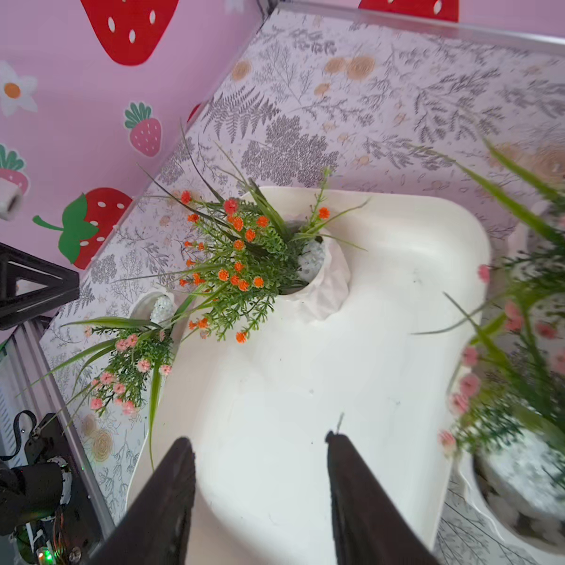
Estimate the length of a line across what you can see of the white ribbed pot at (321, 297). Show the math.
True span ≈ 7.5 cm
Edges: (297, 317), (344, 255)
Span in the image = sqrt((344 - 297)^2 + (317 - 255)^2) = 78 px
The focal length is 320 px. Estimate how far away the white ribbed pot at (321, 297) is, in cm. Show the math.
Distance = focal length * true span / span in the image = 320 * 7.5 / 78 = 30.8 cm
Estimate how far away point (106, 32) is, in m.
0.48
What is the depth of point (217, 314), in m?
0.27
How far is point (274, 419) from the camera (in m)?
0.34
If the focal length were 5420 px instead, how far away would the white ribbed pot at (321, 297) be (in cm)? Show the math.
Distance = focal length * true span / span in the image = 5420 * 7.5 / 78 = 521.2 cm
